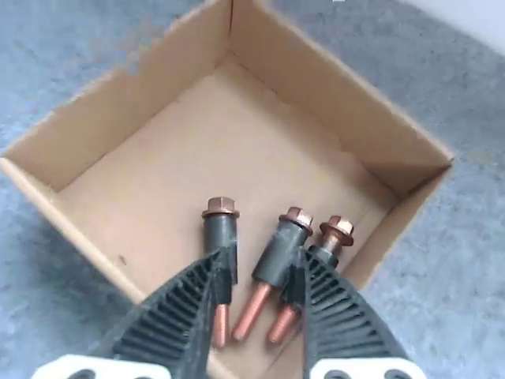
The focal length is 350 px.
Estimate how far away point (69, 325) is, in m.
0.179
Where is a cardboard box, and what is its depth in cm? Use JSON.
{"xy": [235, 108], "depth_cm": 23.0}
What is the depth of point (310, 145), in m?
0.228
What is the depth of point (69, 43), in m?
0.236
